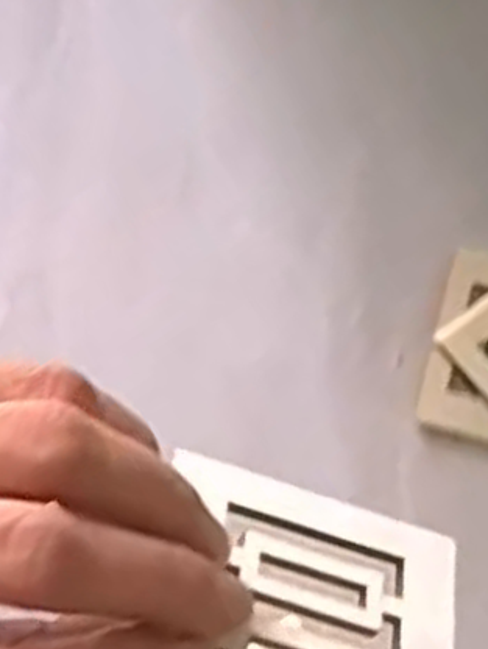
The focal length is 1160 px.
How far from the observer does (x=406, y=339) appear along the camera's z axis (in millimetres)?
404

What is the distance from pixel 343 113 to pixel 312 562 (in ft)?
0.77

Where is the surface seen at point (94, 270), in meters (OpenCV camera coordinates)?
(-0.052, -0.018, 0.406)

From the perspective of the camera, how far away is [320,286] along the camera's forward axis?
41.1 cm

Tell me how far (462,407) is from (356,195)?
0.09 meters

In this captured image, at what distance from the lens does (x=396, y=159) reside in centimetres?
43.4

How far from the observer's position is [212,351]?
40.0 cm

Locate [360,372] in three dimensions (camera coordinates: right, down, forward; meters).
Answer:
(0.040, 0.017, 0.400)

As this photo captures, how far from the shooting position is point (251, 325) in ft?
1.33

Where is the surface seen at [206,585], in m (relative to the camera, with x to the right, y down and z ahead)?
(-0.007, 0.048, 0.210)

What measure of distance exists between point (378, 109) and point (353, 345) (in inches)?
3.74

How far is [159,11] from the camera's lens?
45.1 centimetres

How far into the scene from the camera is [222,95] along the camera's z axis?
17.34 inches

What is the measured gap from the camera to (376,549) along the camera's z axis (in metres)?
0.25

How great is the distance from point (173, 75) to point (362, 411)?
0.15 metres

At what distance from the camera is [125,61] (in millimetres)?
442

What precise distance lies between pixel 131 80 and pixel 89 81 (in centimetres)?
1.6
